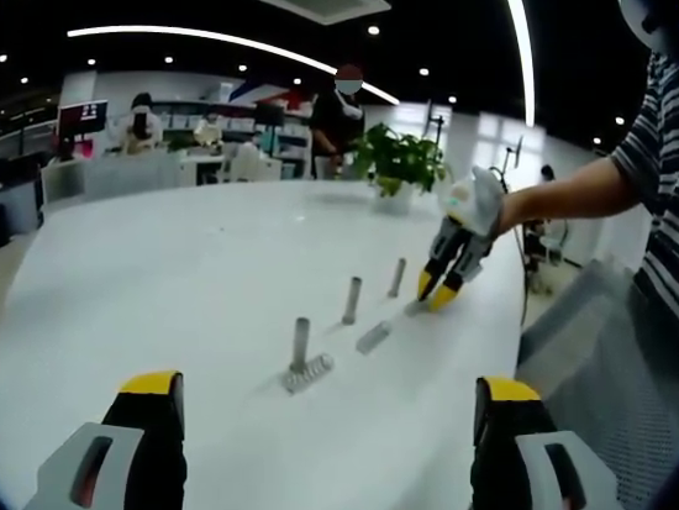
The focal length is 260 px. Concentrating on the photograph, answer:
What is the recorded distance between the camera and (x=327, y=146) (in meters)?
1.52

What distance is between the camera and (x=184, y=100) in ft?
11.75

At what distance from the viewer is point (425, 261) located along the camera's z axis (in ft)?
1.80

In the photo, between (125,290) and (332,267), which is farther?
(332,267)

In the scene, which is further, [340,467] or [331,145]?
[331,145]

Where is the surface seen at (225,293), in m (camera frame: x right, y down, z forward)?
(-0.153, 0.051, 0.325)

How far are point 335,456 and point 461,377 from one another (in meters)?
0.16

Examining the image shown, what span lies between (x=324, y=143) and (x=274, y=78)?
430.7 centimetres

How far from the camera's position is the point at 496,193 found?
251 millimetres

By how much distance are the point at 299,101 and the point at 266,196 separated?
4.95m

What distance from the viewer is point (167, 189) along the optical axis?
3.063 ft

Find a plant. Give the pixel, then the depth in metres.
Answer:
(404, 161), 0.883 metres

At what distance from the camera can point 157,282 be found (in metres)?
0.31

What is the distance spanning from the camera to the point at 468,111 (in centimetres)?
387.2

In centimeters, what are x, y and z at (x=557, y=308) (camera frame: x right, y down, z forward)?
(32.3, 7.8, 28.1)

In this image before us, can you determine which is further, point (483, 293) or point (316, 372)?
point (483, 293)

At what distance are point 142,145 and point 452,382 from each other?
248.3cm

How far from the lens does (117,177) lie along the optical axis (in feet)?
2.56
